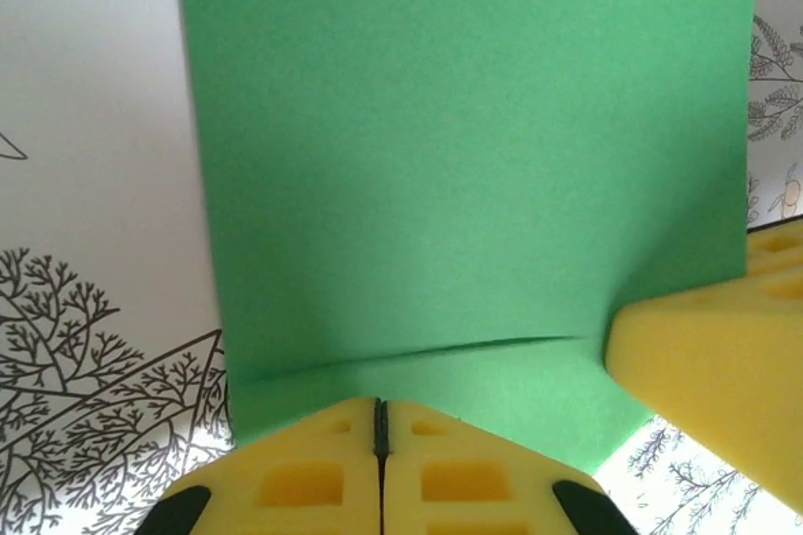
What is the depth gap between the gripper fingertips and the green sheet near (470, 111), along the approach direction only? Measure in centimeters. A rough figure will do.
The approach-axis offset between the TCP and the green sheet near (470, 111) is 4 cm.
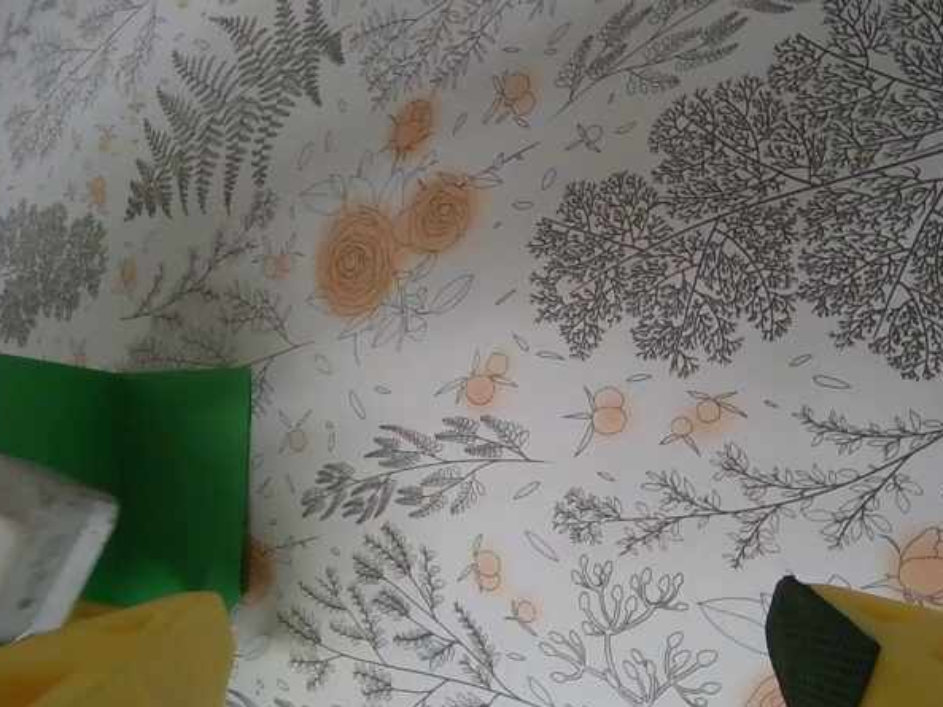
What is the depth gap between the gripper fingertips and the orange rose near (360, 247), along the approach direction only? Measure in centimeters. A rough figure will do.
The approach-axis offset between the TCP and the orange rose near (360, 247) is 18 cm.
